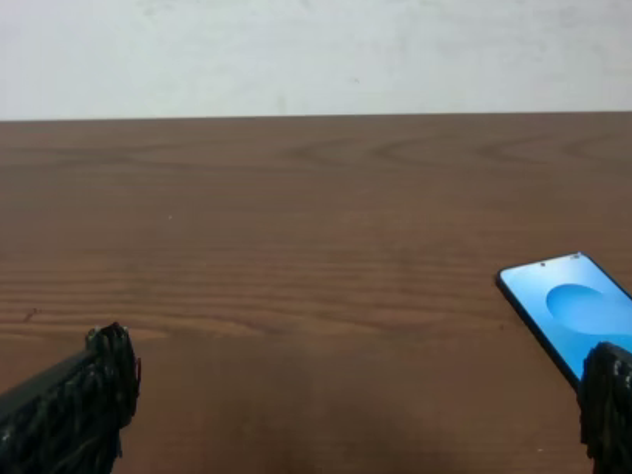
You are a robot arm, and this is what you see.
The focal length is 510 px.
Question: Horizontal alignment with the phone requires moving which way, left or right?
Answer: That's right.

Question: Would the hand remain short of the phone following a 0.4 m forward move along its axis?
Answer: nope

